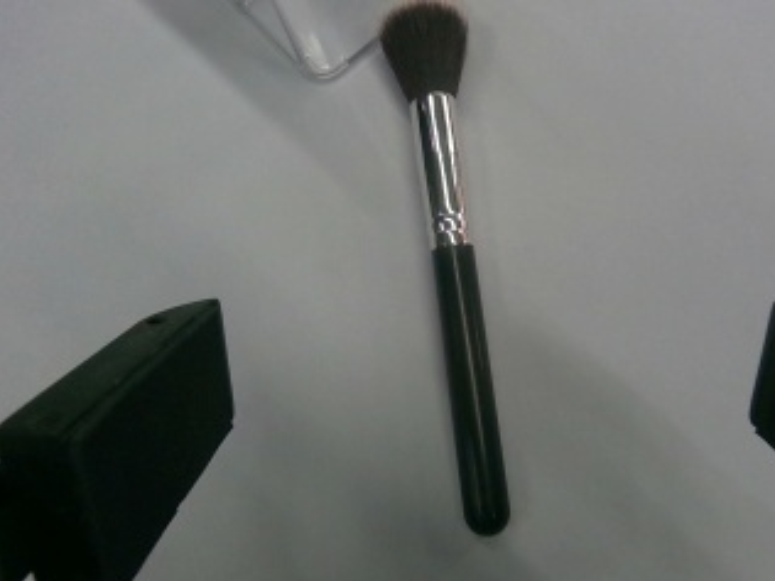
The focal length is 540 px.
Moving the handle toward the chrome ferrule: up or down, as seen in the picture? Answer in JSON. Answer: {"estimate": "up"}
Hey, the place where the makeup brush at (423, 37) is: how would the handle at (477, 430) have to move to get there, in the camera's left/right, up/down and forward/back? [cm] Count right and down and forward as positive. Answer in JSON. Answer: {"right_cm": -1.5, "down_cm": -11.3, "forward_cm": 2.5}
